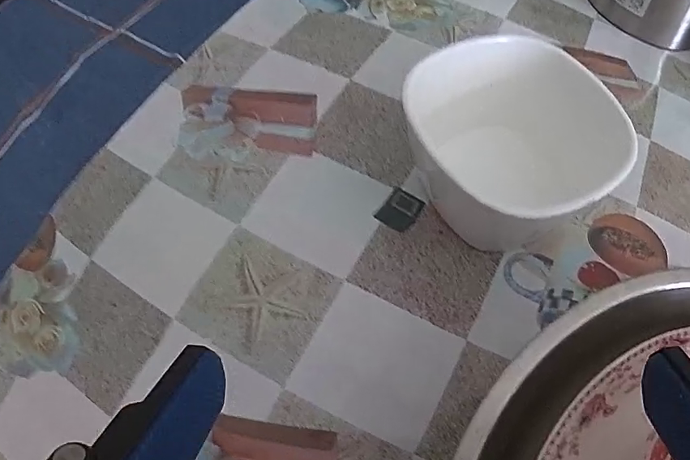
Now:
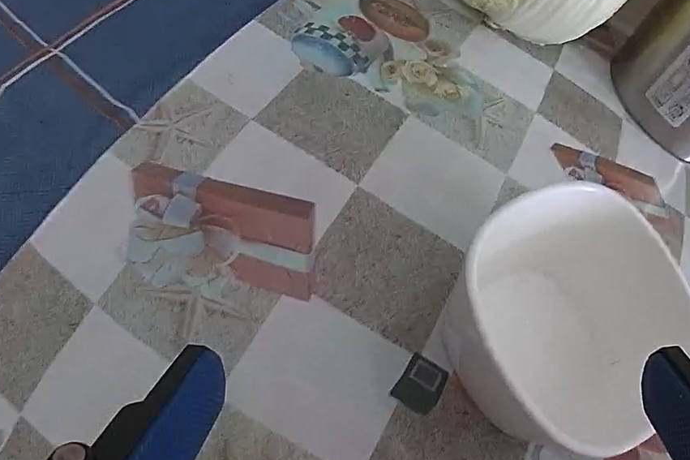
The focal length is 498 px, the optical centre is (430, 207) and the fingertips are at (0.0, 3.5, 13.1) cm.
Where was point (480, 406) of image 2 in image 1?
[452, 225]
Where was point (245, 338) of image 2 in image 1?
[262, 185]
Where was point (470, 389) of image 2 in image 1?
[442, 212]
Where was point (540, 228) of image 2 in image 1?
[483, 82]
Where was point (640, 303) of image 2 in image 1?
[582, 127]
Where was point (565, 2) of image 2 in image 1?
out of view
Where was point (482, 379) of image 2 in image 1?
[446, 198]
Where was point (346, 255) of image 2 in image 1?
[341, 125]
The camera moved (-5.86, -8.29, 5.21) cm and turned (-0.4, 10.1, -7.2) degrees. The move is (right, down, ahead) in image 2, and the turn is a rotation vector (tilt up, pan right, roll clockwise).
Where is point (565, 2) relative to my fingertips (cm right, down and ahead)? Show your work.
Match in image 1: out of view, so can't triangulate
Depth ≈ 29.6 cm
Right of the camera ≈ 8.8 cm
Down from the camera ≈ -13.4 cm
From the fingertips = (right, down, depth) − fingertips = (8.8, -13.4, 29.6) − (0.0, 3.5, 13.1) = (8.8, -16.9, 16.5) cm
Is that point where the fingertips would close? no
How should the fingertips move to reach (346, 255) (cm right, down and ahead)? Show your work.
Match in image 1: (341, 125)
Lens distortion: small
With the camera's turn undone = (341, 125) rotated by (0.4, -10.1, 7.2) degrees = (259, 101)
Shift in y = 101 − 255 = -154 px
Pixels from centre = 101 − 207 = -106 px
Depth = (focal length × move down − pixels from centre × move ahead) / shift = (498 × (-8.29) − (-106) × 5.21) / (-154) = (-4128.42 − (-552.26)) / (-154) = -3576.16 / (-154) = 23.2 cm
Right of the camera = (x − centre x) × depth / focal length = (346 − 430) × 23.2 / 498 = -3.9 cm
Down from the camera = (y − centre y) × depth / focal length = (255 − 207) × 23.2 / 498 = 2.2 cm
From the fingertips = (right, down, depth) − fingertips = (-3.9, 2.2, 23.2) − (0.0, 3.5, 13.1) = (-3.9, -1.3, 10.1) cm
Is that point where the fingertips would close? no
